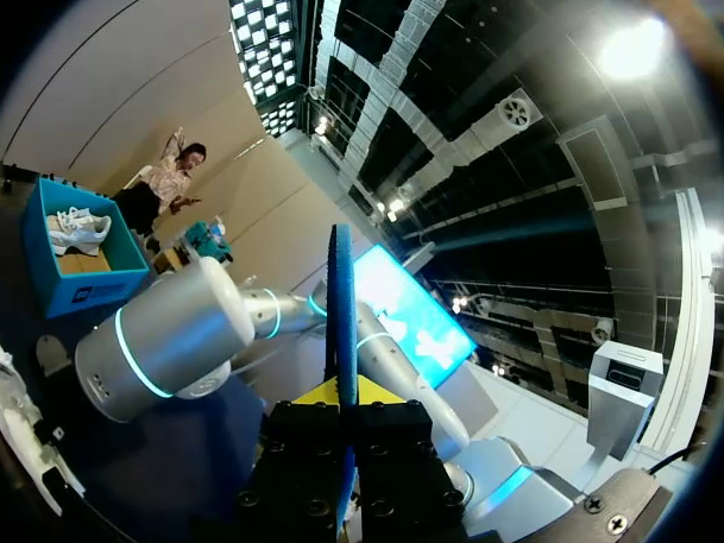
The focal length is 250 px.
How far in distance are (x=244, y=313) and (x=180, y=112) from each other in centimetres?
245.1

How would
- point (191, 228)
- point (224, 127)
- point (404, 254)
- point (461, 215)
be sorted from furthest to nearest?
point (404, 254) → point (461, 215) → point (224, 127) → point (191, 228)

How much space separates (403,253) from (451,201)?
2.977 m

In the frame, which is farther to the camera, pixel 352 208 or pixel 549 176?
pixel 352 208

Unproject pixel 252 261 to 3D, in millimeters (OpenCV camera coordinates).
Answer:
(-995, -92, 2142)

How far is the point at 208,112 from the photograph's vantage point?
1701mm

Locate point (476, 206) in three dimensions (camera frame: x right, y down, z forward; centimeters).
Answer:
(222.7, -128.4, 443.9)

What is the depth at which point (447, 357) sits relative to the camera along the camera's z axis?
1518mm

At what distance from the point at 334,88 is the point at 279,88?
138.6 cm

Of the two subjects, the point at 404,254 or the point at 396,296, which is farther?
the point at 404,254

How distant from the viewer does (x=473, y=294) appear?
6.229m

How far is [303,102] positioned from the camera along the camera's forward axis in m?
5.701

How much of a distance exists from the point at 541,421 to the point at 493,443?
2.144 m

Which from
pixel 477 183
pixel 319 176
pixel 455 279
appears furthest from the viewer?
pixel 319 176

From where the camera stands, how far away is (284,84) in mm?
4701

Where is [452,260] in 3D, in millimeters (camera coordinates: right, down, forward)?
(2359, -290, 6278)

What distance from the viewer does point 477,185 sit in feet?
13.375

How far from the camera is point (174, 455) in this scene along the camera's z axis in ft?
1.075

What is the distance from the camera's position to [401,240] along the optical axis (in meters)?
7.497

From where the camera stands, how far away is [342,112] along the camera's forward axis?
202.62 inches

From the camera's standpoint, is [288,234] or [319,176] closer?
[288,234]

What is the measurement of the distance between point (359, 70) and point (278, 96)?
2.595 m

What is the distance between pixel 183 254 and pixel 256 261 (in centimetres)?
68.7
